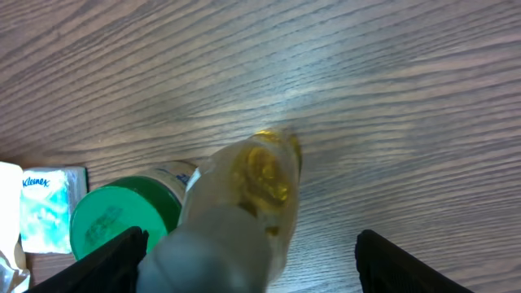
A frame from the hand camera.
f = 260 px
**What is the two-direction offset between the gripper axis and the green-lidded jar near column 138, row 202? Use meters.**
0.07 meters left and 0.02 meters down

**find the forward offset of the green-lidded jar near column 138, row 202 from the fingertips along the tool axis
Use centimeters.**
5 centimeters

